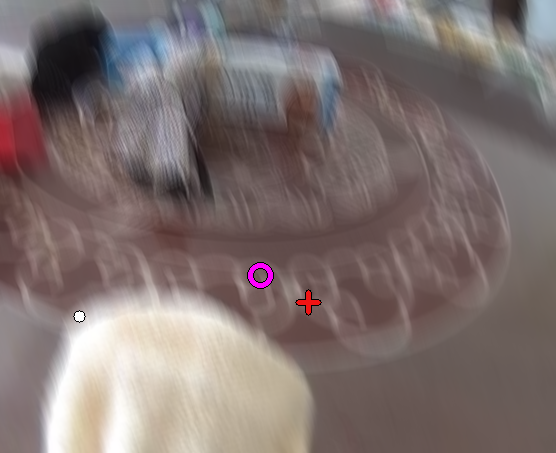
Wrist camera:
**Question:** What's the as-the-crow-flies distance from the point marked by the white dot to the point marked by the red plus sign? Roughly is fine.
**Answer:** 0.09 m

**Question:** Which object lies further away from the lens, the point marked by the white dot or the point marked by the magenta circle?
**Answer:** the point marked by the magenta circle

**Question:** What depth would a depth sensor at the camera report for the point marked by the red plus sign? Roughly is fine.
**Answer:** 0.18 m

